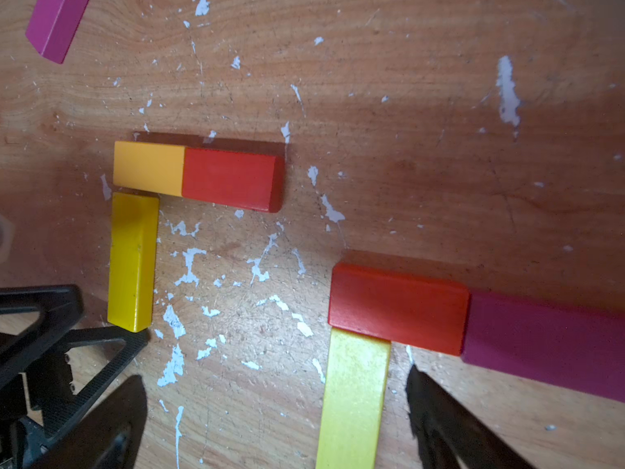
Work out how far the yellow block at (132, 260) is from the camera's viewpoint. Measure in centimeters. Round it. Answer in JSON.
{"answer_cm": 18}
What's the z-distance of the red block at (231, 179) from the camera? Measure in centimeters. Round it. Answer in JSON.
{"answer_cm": 15}
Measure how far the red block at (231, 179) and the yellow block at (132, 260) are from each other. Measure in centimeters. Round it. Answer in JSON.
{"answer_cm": 10}
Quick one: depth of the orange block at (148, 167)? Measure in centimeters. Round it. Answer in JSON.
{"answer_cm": 17}
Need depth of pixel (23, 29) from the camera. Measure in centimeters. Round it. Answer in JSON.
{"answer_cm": 21}
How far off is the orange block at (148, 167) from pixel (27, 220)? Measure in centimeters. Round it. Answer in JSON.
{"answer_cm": 18}
